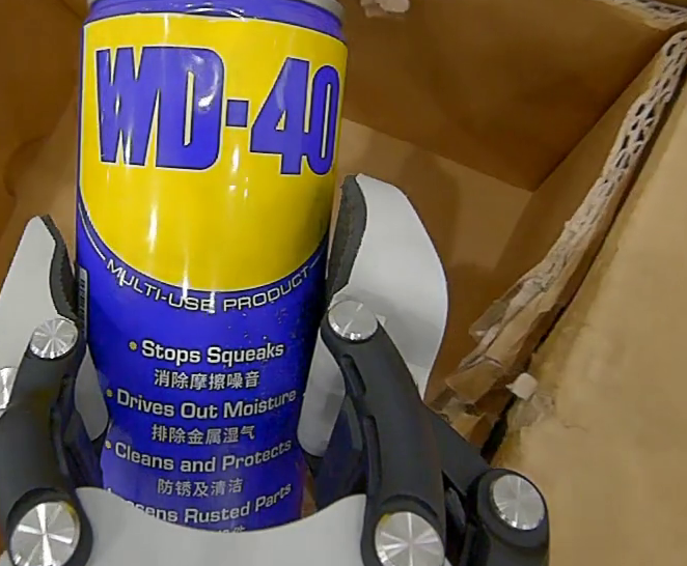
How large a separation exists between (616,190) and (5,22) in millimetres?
290

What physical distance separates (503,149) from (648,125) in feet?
0.352

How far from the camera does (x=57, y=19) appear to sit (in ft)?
0.831

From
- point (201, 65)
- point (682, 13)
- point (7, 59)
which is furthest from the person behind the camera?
point (7, 59)

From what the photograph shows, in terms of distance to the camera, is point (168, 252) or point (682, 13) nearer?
point (168, 252)

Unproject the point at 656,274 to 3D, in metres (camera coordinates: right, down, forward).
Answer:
(0.066, -0.002, 0.119)

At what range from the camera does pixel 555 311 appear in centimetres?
13.2

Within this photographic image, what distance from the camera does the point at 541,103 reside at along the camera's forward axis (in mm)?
176

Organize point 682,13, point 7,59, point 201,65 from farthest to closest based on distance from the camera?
point 7,59
point 682,13
point 201,65

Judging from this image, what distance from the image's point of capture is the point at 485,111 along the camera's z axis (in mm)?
199

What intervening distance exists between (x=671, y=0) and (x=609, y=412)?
0.302ft

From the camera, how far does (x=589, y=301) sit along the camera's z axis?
123 mm

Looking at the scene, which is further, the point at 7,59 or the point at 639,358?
the point at 7,59

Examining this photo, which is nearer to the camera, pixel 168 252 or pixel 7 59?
pixel 168 252

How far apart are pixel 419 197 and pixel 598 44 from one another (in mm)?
141

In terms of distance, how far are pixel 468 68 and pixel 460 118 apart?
45 millimetres

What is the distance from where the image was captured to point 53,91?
10.98 inches

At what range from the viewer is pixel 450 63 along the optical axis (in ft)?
0.568

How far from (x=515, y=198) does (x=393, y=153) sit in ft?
0.214

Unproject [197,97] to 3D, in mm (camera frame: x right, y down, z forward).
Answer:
(-26, -32, 81)

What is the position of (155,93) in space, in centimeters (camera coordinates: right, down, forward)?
(-3.3, -3.2, 7.8)

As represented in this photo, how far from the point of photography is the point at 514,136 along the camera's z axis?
0.211 m

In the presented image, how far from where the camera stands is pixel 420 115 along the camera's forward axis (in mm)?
230
